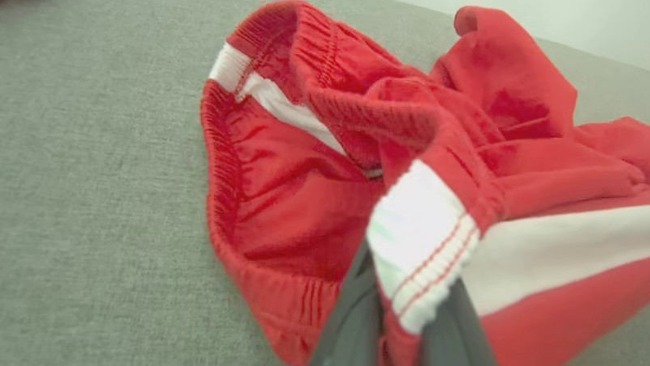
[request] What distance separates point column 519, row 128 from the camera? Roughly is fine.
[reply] About 20 cm.
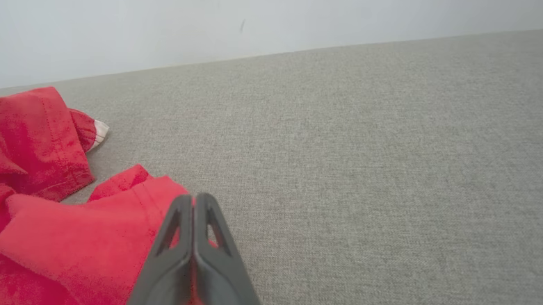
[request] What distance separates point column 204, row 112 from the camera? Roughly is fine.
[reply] About 30 cm.
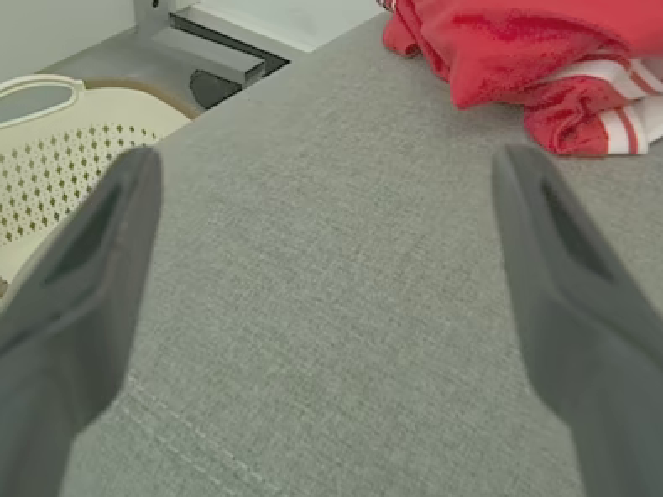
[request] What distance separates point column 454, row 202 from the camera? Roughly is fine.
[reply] About 33 cm.
